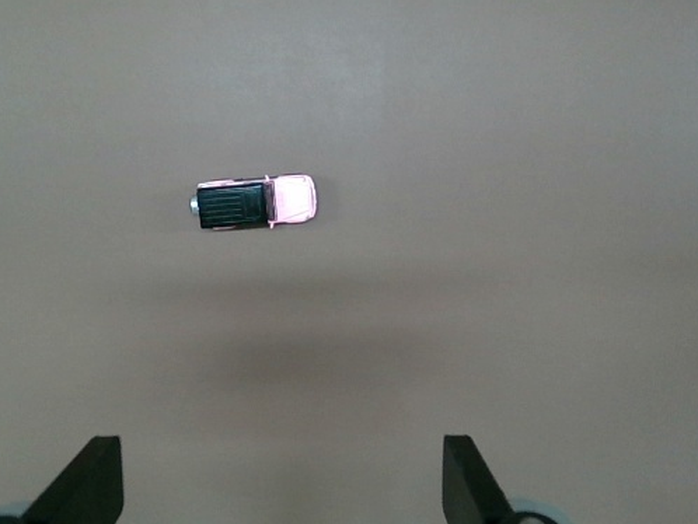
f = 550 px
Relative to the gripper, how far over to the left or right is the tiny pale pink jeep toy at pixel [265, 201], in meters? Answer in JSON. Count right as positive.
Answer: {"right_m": -0.045}
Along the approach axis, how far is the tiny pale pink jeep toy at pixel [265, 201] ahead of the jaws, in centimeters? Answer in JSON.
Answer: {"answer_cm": 40.9}
